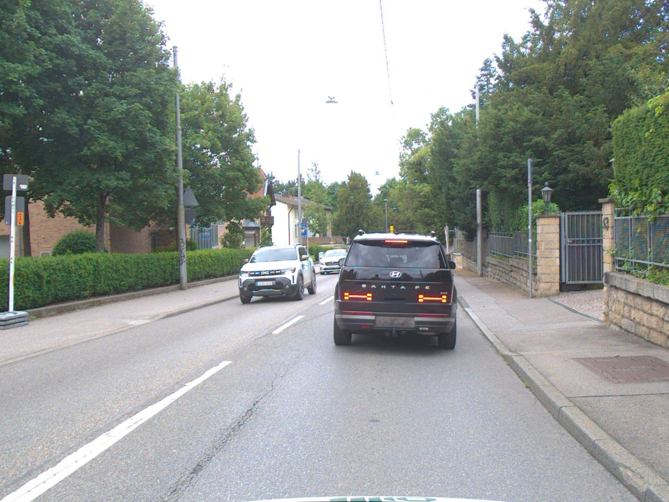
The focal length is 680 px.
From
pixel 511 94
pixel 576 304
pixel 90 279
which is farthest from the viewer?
pixel 511 94

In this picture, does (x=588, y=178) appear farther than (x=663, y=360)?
Yes

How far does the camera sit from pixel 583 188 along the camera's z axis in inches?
790

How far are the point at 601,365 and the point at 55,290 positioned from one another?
557 inches

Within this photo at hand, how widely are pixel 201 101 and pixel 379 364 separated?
31026 mm

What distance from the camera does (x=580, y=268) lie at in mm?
17580

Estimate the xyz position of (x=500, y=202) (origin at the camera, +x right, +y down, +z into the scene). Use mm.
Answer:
(6342, -1765, 25635)

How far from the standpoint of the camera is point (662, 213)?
30.1 ft

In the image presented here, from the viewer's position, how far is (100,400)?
6930mm

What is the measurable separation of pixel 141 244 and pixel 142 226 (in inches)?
260

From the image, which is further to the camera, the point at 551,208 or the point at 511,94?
the point at 511,94

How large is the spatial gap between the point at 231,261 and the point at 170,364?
26205mm

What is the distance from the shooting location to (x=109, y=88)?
22.5 m

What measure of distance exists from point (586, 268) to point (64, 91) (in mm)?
16932

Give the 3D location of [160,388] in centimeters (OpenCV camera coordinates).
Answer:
(-186, 140, 730)

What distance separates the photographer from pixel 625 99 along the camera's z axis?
19.9 m

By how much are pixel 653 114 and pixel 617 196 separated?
2.40 metres

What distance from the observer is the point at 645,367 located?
7719mm

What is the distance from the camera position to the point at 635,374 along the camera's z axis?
23.9ft

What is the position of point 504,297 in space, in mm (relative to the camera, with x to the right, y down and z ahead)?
(4676, 1224, 18457)

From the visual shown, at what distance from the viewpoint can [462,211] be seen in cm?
3339

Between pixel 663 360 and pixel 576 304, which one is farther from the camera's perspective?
pixel 576 304

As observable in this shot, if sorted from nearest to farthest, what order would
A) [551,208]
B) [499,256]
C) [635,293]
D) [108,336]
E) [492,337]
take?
[635,293]
[492,337]
[108,336]
[551,208]
[499,256]
